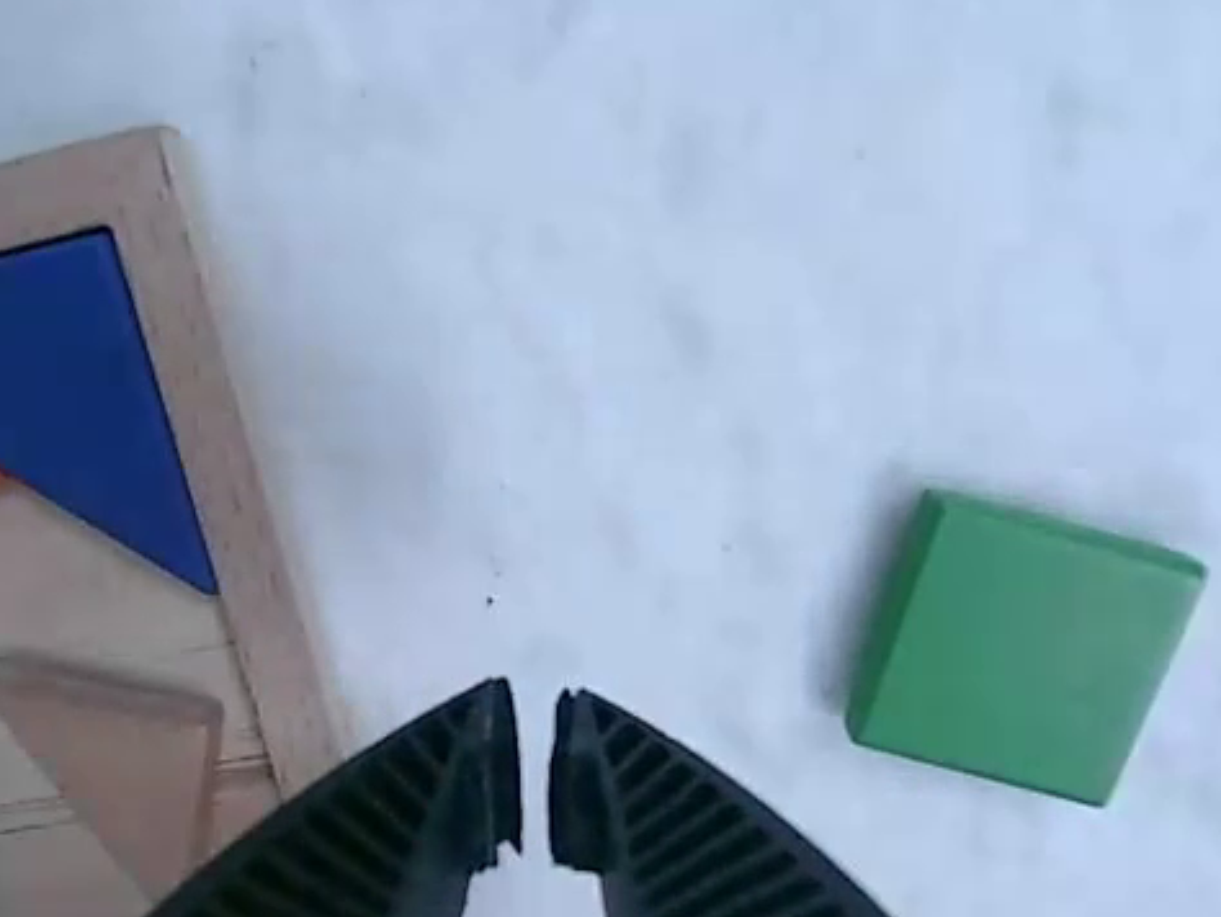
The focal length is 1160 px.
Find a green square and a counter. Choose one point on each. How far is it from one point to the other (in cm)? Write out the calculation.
Green square: at (1026, 650), depth ≈ 15.1 cm
Counter: at (758, 194), depth ≈ 14.5 cm
Offset in the image plane ≈ 6.7 cm
Depth offset = 15.1 - 14.5 = 0.6 cm
Distance = √(offset in the image plane² + depth offset²) = √(6.7² + 0.6²) = 6.7 cm
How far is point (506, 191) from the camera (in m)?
0.146
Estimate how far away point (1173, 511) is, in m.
0.153
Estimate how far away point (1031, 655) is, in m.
0.151
